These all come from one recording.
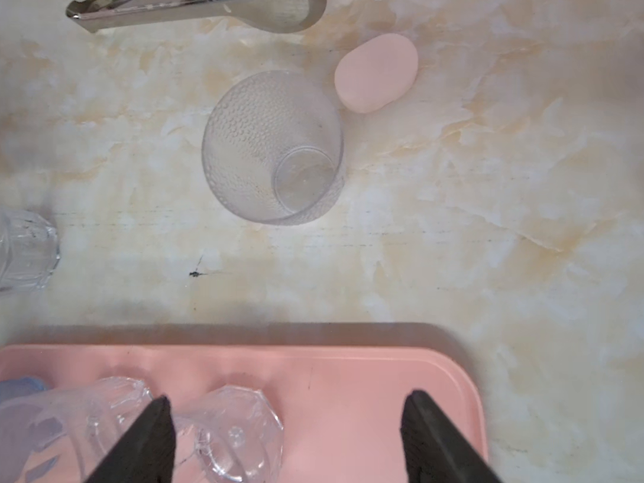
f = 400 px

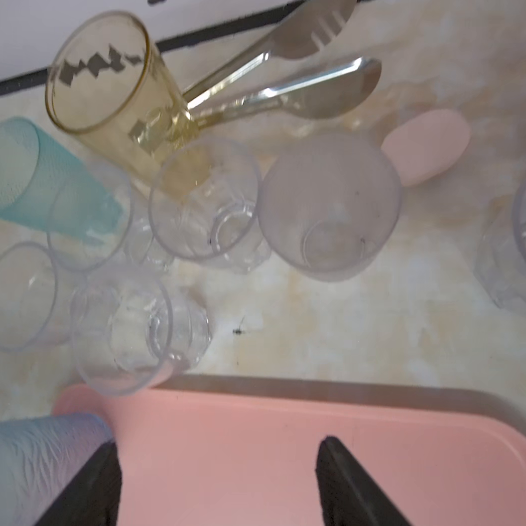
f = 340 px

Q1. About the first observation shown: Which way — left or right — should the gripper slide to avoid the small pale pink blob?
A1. left

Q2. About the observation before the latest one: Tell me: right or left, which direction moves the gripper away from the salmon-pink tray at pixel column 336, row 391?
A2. left

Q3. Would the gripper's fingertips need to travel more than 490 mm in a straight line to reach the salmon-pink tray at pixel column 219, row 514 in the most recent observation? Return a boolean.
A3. false

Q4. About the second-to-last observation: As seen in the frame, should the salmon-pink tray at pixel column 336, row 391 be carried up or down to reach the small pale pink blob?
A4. up

